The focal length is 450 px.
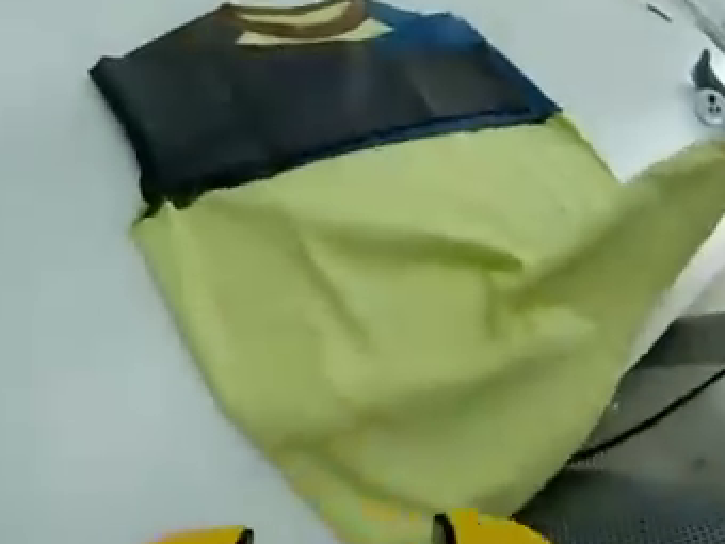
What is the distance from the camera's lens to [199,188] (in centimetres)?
22.2

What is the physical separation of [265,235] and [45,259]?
114 millimetres

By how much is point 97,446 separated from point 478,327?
18.9 cm

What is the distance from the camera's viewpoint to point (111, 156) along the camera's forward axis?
8.85 inches

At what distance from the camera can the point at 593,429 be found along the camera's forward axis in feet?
0.75

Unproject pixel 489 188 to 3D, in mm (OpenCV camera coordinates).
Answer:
(82, -55, 282)

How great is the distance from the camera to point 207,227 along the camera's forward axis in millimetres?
215

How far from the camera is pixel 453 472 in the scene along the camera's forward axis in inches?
7.34

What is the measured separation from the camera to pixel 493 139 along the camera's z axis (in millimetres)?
313

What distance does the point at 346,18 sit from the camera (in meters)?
0.35

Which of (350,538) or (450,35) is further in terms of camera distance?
(450,35)

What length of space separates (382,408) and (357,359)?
0.99 inches

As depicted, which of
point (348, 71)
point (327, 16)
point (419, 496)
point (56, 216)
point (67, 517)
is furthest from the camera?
point (327, 16)

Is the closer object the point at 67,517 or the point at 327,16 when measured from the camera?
the point at 67,517

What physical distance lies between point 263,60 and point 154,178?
0.432 ft

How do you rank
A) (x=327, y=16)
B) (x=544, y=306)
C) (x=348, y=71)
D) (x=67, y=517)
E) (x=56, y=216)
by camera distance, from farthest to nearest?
(x=327, y=16) > (x=348, y=71) > (x=544, y=306) > (x=56, y=216) > (x=67, y=517)

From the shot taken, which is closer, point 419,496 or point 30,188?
point 419,496

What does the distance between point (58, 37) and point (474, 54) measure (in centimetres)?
35.8

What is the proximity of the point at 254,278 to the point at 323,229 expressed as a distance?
46 millimetres

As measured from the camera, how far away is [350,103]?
11.24 inches

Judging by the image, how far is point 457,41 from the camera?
0.38 m

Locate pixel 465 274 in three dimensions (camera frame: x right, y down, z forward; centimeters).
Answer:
(5.6, 0.1, 24.2)

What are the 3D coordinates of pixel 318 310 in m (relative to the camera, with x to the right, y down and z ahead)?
(-0.020, 0.018, 0.208)
